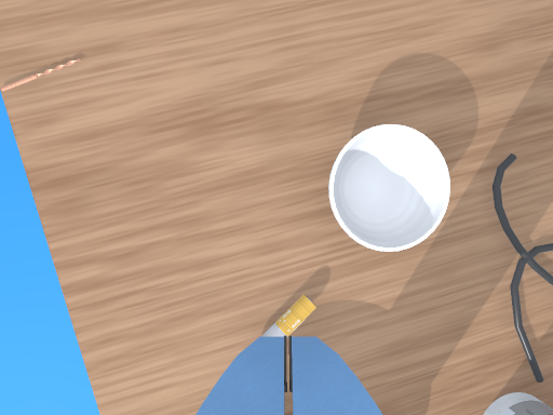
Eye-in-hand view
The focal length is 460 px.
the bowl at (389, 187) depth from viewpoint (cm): 36.0
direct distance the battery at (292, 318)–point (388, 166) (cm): 13.9
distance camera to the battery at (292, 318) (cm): 34.3
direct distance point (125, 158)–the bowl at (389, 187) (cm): 20.1
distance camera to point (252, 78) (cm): 34.2
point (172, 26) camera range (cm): 33.1
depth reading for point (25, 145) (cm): 32.0
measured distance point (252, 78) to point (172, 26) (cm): 6.8
